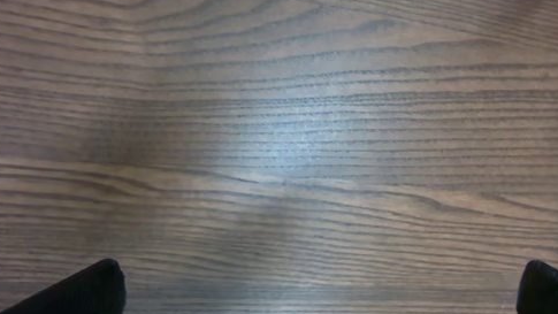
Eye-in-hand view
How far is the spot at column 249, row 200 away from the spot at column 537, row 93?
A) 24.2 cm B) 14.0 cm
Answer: A
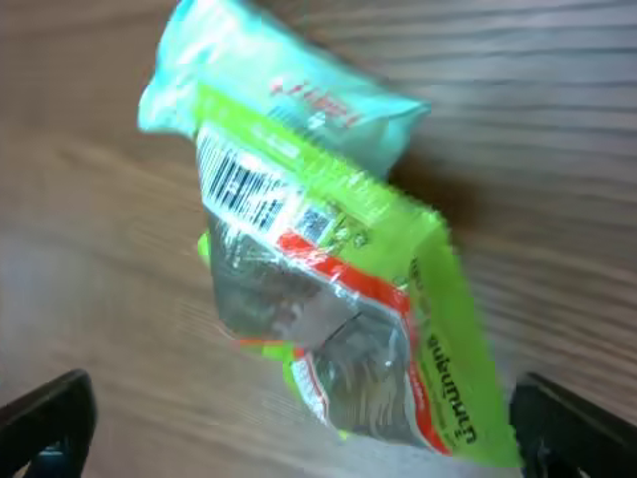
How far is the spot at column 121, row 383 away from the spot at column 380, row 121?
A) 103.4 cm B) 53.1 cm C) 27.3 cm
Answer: C
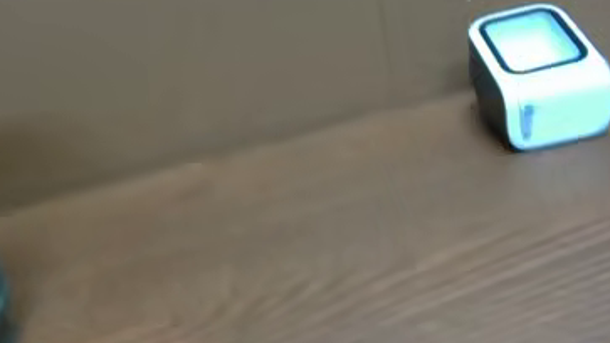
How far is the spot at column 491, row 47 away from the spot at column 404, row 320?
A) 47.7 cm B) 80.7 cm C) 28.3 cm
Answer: C
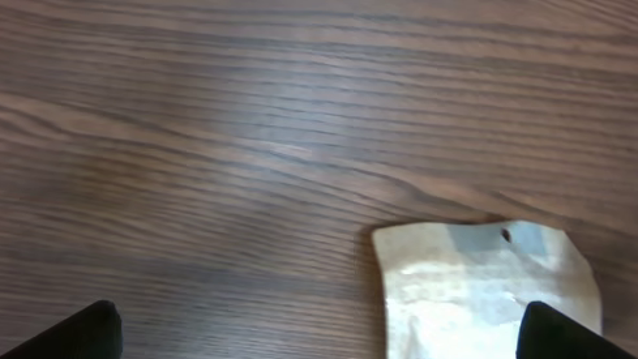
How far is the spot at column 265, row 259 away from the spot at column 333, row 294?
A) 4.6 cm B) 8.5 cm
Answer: A
